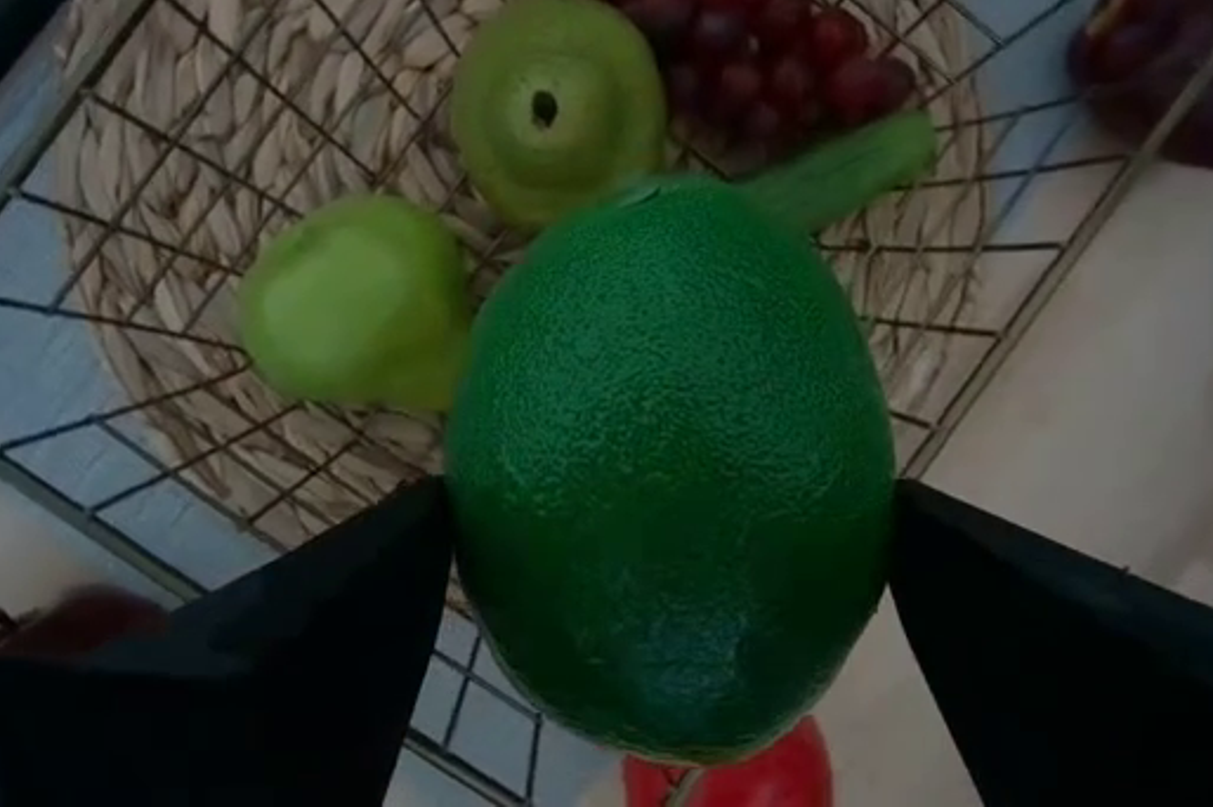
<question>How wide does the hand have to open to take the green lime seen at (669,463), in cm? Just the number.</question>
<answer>5.8</answer>
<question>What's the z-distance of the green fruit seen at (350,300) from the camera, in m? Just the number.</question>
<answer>0.236</answer>
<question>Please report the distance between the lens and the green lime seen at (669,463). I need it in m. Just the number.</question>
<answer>0.087</answer>
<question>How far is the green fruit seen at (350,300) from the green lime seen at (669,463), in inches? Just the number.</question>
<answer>6.9</answer>
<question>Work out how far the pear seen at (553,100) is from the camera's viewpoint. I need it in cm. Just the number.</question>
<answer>21.2</answer>
